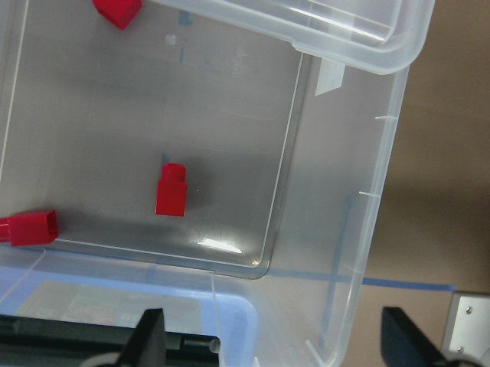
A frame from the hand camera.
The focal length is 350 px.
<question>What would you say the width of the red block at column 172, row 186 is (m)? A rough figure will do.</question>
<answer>0.03 meters</answer>
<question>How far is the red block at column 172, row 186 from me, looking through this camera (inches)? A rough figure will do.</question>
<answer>15 inches</answer>
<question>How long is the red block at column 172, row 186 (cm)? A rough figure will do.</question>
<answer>6 centimeters</answer>
